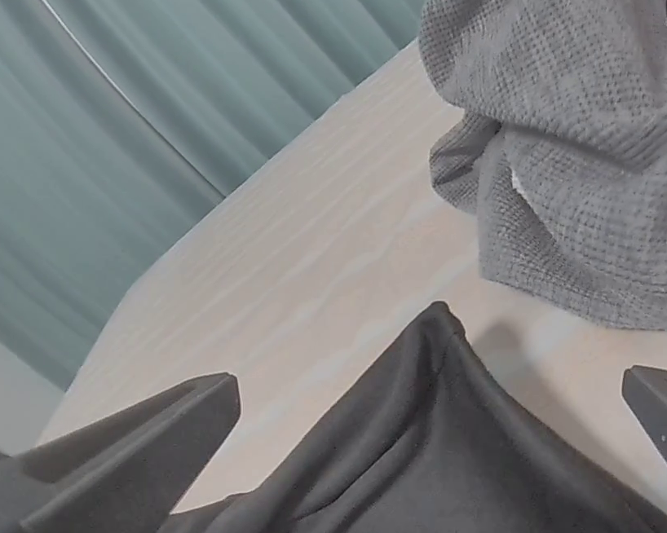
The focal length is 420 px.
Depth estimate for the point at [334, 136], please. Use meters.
0.701 m

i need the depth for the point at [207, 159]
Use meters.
1.442 m

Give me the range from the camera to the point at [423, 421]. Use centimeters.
14.5 cm

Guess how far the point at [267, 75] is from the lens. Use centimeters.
126.7 cm

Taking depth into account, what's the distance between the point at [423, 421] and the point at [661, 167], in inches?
4.4 in

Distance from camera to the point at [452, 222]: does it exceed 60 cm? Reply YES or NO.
NO

